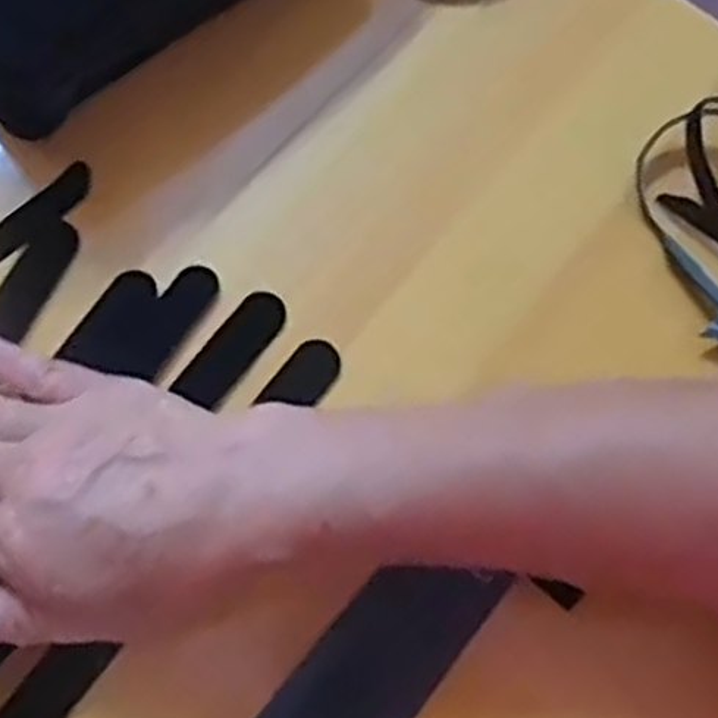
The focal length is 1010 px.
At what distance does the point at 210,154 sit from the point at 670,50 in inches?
8.64

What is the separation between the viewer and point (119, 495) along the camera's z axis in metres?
0.321

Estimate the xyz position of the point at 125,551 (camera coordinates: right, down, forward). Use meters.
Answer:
(-0.072, 0.057, 0.319)

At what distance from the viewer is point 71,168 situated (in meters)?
0.408

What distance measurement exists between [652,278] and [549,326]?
47mm

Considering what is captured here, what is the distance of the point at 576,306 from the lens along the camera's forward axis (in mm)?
440

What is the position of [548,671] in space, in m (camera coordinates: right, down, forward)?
(0.064, 0.104, 0.369)

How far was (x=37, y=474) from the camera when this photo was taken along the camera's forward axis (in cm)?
33.8

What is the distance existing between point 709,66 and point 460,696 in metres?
0.296

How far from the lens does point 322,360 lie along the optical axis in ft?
1.334

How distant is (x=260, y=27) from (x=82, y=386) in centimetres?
19.4

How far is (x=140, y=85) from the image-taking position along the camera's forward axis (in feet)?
1.429

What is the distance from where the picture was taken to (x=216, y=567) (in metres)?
0.318

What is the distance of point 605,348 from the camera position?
433 millimetres

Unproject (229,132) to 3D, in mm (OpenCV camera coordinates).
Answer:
(-59, -103, 449)

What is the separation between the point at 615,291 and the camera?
43.2cm

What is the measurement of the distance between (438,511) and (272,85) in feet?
0.744
